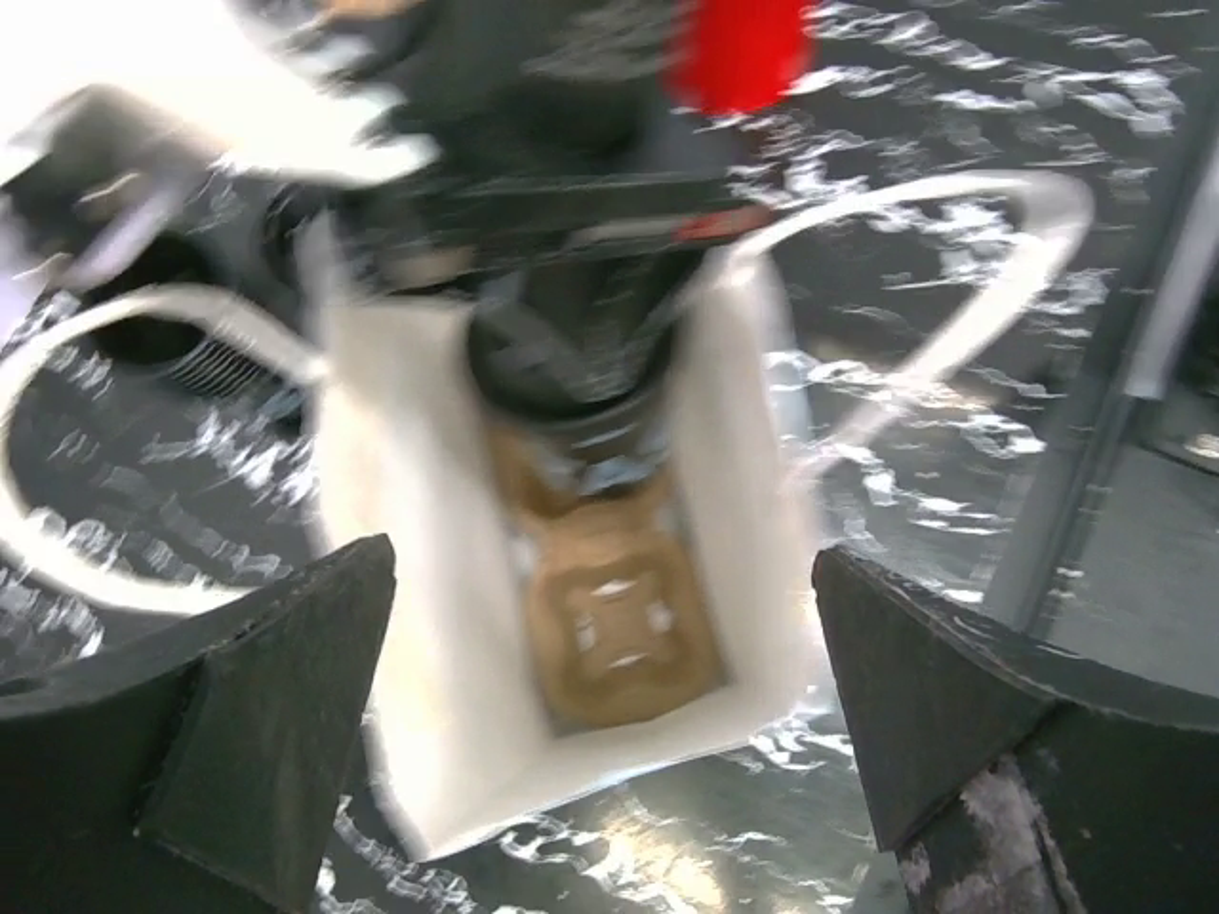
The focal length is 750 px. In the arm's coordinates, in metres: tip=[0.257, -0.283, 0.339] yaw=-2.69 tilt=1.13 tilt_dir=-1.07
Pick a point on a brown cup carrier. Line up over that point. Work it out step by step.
Brown cup carrier: at (623, 646)
Where the gripper would land: (656, 628)
Error right in the picture ≈ -0.020 m
Error up in the picture ≈ -0.011 m
Picture right, in the arm's axes = (cos(yaw), sin(yaw)) = (cos(-2.69), sin(-2.69)) = (-0.900, -0.436)
Picture up, in the arm's axes = (-sin(yaw), cos(yaw)) = (0.436, -0.900)
Move = error right × picture right + error up × picture up = -0.020 × (-0.900, -0.436) + (-0.011) × (0.436, -0.900) = (0.013, 0.019) m
Target = tip + move = (0.257, -0.283) + (0.013, 0.019) = (0.270, -0.264) m
Distance to move = √(0.013² + 0.019²) = 0.023 m
Lined up to begin with (within 0.02 m)? 0.023 ≥ 0.02, so no
